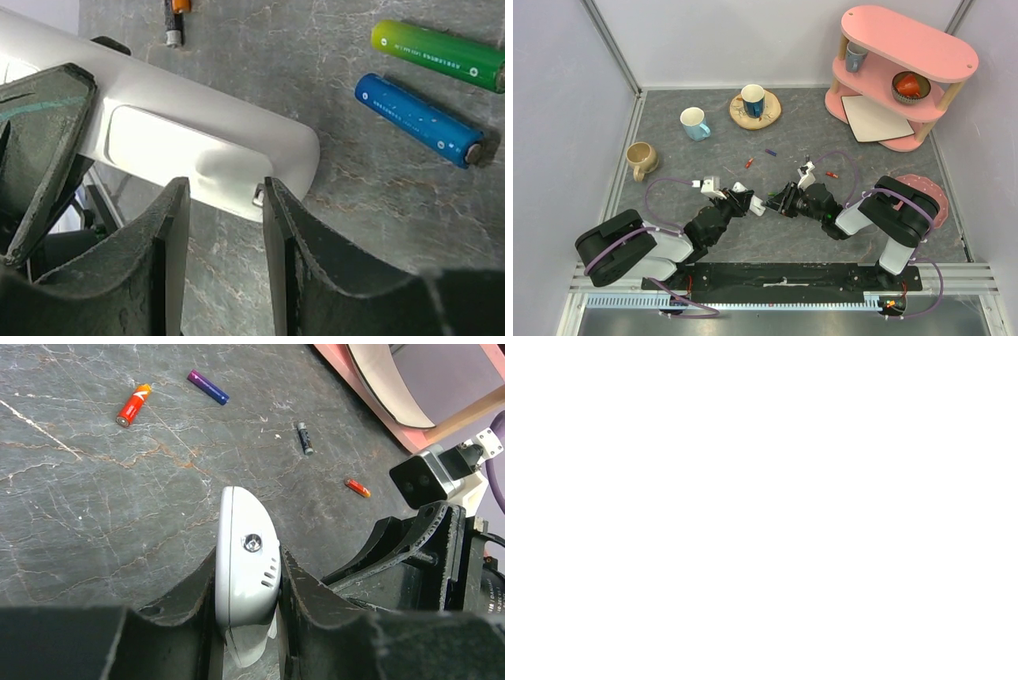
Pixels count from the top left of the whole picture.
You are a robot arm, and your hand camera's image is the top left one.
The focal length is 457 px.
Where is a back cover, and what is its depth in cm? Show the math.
Pixel: (151, 137)
Edges: (109, 131), (256, 187)
Apparent span = √((256 - 109)² + (187 - 131)²) = 157 px
Physical span ≈ 5.5 cm
Distance = focal length · physical span / apparent span = 457 · 5.5 / 157 = 16.0 cm
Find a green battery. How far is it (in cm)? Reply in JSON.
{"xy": [446, 57], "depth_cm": 11.9}
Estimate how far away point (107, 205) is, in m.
0.471
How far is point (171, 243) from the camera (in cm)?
9.7
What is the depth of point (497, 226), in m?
0.118
